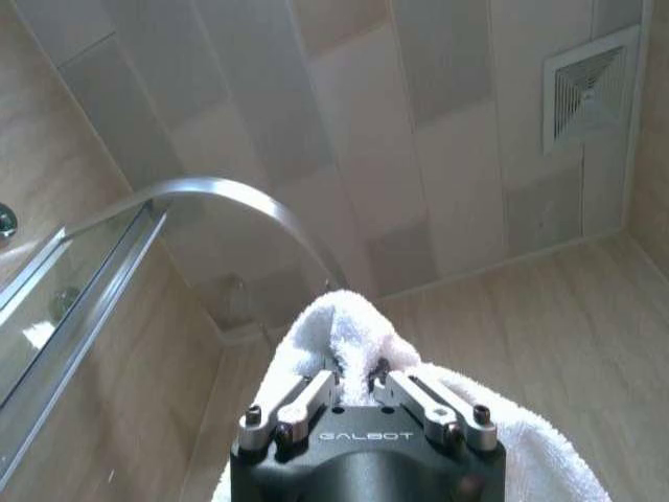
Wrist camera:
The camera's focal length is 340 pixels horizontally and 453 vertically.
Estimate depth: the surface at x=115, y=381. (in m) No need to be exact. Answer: 1.3 metres
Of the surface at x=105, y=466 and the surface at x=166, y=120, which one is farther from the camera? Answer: The surface at x=166, y=120
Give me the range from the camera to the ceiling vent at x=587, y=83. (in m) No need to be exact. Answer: 1.2 metres
